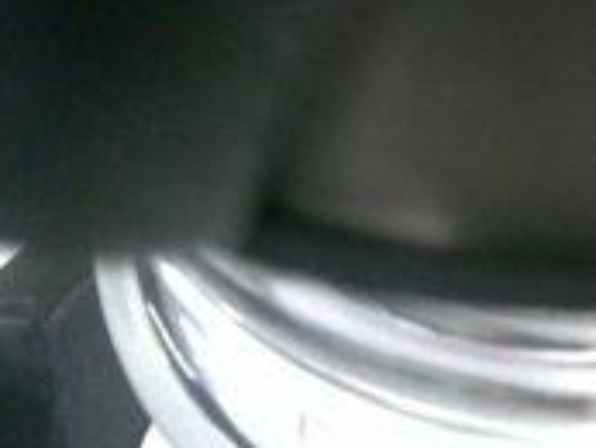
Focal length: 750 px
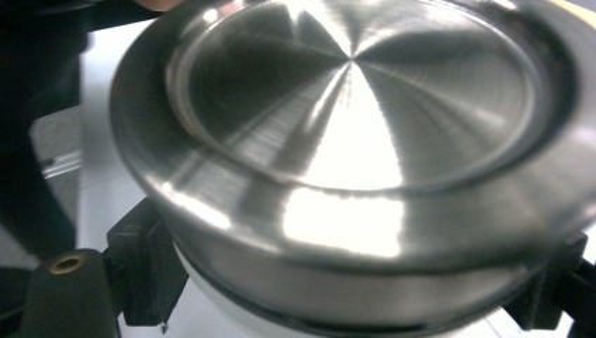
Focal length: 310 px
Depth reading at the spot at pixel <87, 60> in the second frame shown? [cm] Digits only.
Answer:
33.9
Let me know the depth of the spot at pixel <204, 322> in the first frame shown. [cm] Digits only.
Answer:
7.4
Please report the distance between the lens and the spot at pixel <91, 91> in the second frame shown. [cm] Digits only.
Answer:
30.2
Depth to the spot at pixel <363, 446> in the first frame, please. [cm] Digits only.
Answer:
6.7
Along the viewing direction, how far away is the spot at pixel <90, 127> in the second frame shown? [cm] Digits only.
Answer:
27.0
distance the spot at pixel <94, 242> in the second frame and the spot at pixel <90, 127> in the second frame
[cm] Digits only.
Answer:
12.3
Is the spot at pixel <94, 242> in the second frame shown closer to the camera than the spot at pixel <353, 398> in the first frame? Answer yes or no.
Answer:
No.
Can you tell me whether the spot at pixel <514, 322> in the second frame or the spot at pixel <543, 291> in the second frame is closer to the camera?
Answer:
spot at pixel <543, 291> in the second frame
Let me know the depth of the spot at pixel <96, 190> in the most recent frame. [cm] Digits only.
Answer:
22.5
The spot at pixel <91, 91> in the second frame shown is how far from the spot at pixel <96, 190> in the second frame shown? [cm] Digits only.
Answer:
13.2
